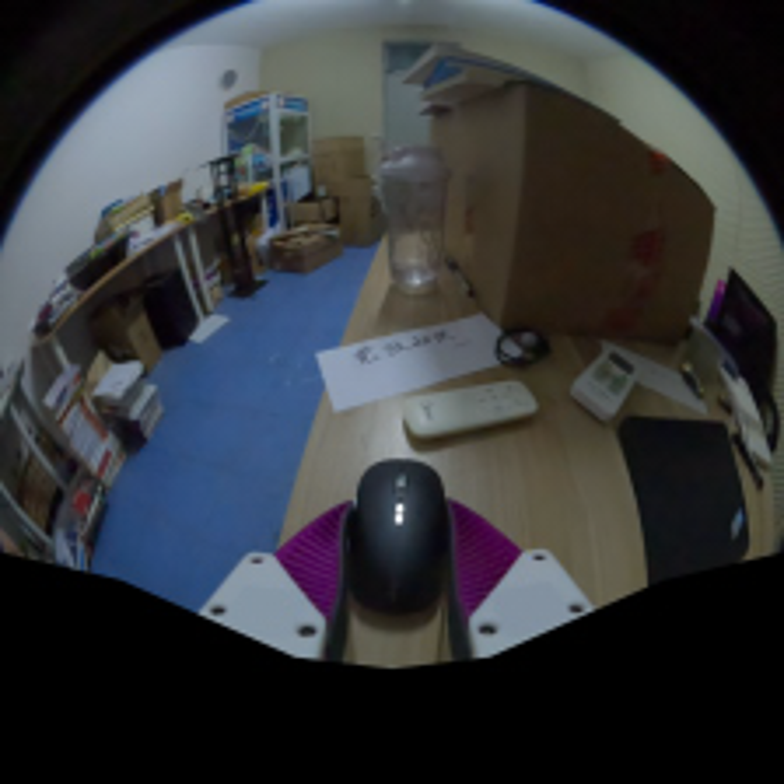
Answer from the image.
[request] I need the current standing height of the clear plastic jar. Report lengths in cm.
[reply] Its top is 20.0 centimeters up.
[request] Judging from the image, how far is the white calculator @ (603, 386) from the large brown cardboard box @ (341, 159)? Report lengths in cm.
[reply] Around 301.8 centimeters.
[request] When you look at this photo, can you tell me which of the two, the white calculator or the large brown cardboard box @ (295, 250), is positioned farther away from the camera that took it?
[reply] The large brown cardboard box sits farther back.
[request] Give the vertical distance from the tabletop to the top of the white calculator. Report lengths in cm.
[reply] Its top is 1.9 centimeters up.
